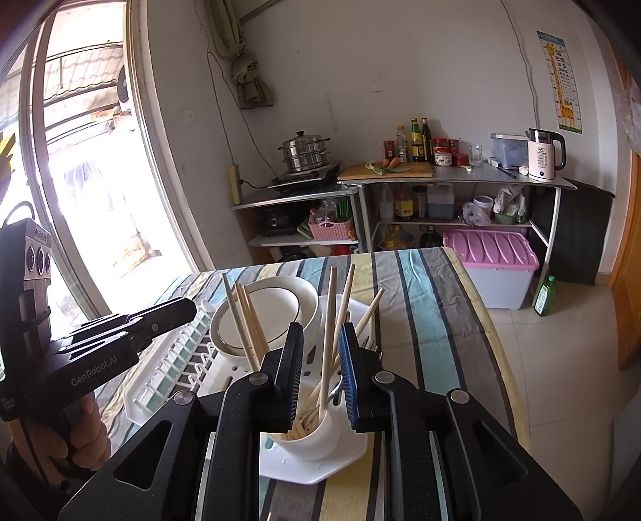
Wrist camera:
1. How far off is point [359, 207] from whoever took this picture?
Approximately 112.7 cm
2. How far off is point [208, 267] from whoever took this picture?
Approximately 129.4 cm
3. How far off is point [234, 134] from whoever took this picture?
Approximately 126.9 cm
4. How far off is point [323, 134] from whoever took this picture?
Approximately 139.6 cm
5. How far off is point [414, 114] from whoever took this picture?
Approximately 113.1 cm
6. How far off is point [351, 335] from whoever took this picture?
Approximately 10.8 cm
